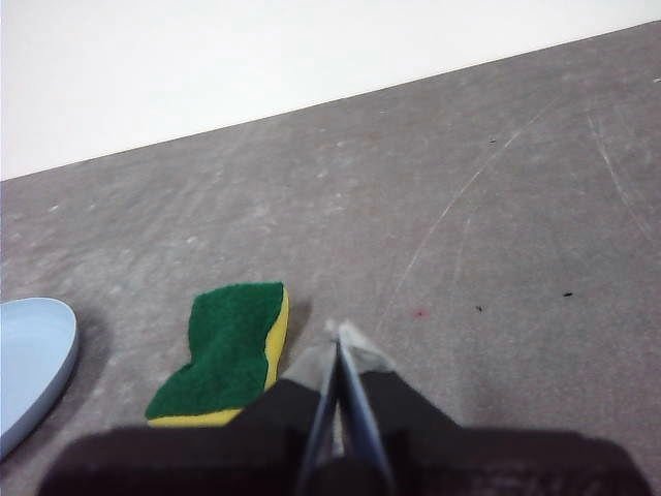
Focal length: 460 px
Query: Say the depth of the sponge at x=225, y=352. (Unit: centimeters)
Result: It's about 27.2 centimeters away.
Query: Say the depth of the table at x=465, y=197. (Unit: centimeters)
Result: It's about 40.6 centimeters away.
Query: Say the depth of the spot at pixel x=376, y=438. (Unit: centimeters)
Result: It's about 7.8 centimeters away.
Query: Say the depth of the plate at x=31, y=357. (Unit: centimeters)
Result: It's about 36.8 centimeters away.
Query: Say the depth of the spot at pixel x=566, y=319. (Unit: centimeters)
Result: It's about 26.9 centimeters away.
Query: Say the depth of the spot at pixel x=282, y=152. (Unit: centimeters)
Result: It's about 62.0 centimeters away.
